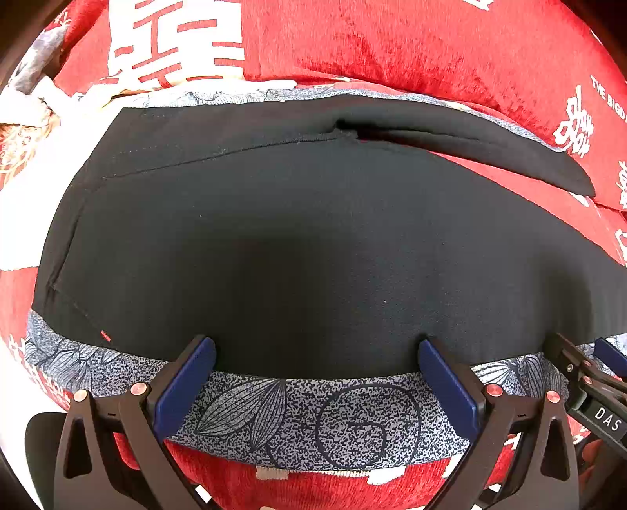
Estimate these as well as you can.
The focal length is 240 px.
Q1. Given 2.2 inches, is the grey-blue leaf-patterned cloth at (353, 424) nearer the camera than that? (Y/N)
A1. N.

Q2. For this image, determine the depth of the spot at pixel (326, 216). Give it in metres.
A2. 0.135 metres.

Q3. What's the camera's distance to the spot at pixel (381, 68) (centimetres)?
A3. 28.0 centimetres.

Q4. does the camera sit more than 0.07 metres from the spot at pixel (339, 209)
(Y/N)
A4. Y.

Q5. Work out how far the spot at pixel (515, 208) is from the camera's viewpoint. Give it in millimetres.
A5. 147 millimetres.

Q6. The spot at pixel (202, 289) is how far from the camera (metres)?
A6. 0.118 metres.

